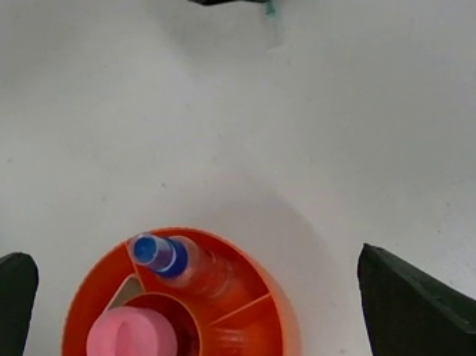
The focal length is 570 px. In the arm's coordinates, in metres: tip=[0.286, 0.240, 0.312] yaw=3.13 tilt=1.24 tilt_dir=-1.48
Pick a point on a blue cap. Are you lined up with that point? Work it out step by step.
Blue cap: pixel (160, 253)
Spot straight below the gripper: (322, 345)
Error right in the picture ~ -0.065 m
Error up in the picture ~ 0.038 m
Picture right, in the arm's axes = (cos(yaw), sin(yaw)) = (cos(3.13), sin(3.13)) = (-1.000, 0.012)
Picture up, in the arm's axes = (-sin(yaw), cos(yaw)) = (-0.012, -1.000)
Move = error right * picture right + error up * picture up = -0.065 * (-1.000, 0.012) + 0.038 * (-0.012, -1.000) = (0.065, -0.039) m
Target = tip + move = (0.286, 0.240) + (0.065, -0.039) = (0.351, 0.201) m
Distance to move = sqrt(0.065**2 + (-0.039)**2) = 0.076 m
Lined up (within 0.02 m)? 0.076 >= 0.02, so no
